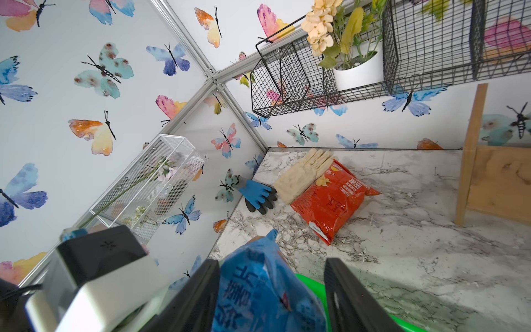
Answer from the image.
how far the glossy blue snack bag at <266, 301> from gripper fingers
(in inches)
0.5 in

